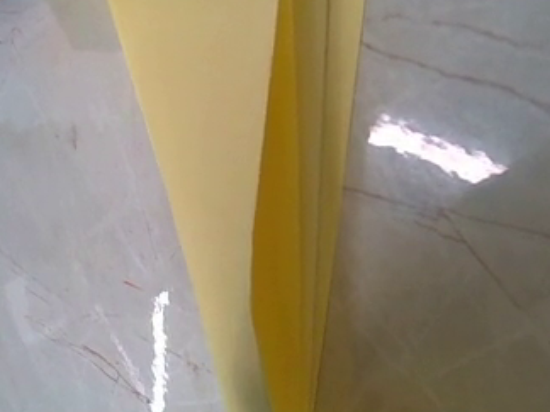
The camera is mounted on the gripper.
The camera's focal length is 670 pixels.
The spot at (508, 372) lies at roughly 7 cm from the camera.
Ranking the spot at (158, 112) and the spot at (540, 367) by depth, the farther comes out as the spot at (158, 112).
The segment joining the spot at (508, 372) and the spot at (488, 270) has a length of 1 cm.
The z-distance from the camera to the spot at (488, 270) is 7 cm.
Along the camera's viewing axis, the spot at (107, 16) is 10 cm out.
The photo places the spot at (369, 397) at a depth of 9 cm.
